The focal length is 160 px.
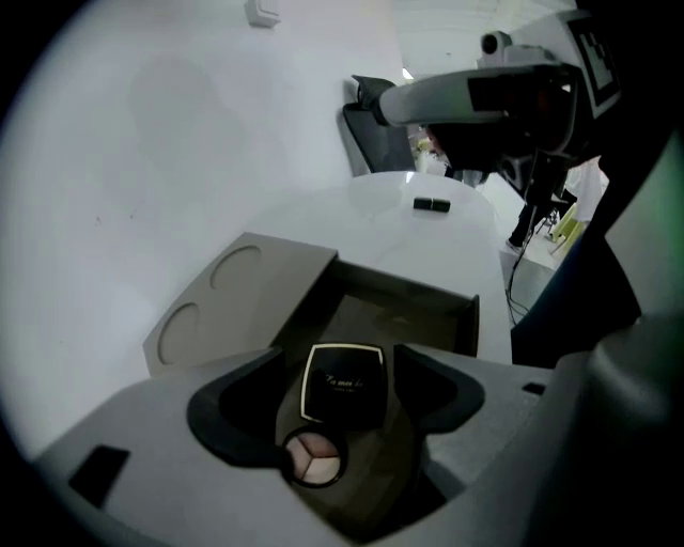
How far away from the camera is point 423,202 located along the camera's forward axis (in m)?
0.29

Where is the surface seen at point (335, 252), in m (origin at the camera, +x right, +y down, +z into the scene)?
(-0.006, -0.021, 0.173)

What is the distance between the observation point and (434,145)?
0.356 ft

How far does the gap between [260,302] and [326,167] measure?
1.994 ft

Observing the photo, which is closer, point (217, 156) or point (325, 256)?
point (325, 256)

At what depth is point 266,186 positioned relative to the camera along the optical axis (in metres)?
0.39

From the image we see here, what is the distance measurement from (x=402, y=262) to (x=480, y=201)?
0.30 m

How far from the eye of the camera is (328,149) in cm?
54.1

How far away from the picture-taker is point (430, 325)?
154mm

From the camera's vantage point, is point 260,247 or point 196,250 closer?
point 260,247

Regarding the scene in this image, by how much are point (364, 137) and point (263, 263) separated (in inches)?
28.72

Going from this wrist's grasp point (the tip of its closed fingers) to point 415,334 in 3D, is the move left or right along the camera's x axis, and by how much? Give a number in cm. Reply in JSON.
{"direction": "right", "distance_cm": 6.9}

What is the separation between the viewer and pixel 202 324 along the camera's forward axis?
13.5cm

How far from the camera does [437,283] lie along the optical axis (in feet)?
0.59

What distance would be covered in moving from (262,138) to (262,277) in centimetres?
40.1

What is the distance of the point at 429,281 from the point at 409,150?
1.04 metres

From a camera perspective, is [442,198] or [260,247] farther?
[442,198]

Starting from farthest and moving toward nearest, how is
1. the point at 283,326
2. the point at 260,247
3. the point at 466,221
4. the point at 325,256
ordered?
the point at 466,221 > the point at 260,247 > the point at 325,256 > the point at 283,326

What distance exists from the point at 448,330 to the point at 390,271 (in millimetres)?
98

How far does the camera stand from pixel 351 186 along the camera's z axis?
1.462 feet

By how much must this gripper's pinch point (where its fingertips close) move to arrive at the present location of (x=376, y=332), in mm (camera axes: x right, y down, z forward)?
(30, 10, 51)

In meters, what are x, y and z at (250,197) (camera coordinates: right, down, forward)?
(-0.227, -0.191, 0.358)

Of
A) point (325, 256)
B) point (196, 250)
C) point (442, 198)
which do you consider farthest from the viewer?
point (442, 198)

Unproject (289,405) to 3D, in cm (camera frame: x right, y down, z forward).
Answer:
(-4.9, 12.8, 12.6)

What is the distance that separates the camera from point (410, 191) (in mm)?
364

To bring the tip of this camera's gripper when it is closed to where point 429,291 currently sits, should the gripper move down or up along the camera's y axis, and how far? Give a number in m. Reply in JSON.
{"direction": "up", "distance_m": 0.035}

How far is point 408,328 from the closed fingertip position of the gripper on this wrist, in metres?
0.08
